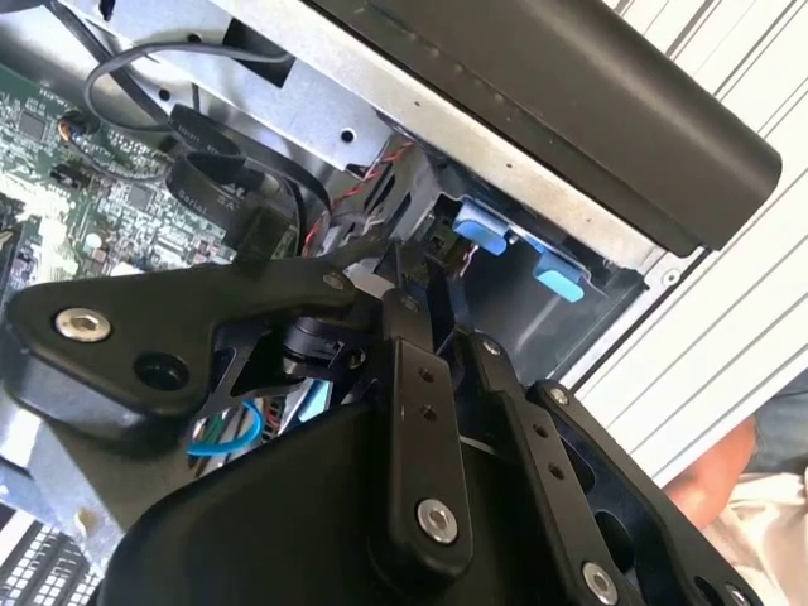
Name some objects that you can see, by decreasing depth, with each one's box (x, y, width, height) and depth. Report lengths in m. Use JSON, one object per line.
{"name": "green circuit board", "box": [0, 66, 234, 242], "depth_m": 0.281}
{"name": "black cable", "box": [287, 181, 20, 75], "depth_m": 0.271}
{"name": "black cable", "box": [66, 136, 102, 48], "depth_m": 0.266}
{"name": "blue cable", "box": [187, 400, 77, 57], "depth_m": 0.247}
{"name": "black cable", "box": [47, 0, 121, 124], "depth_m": 0.235}

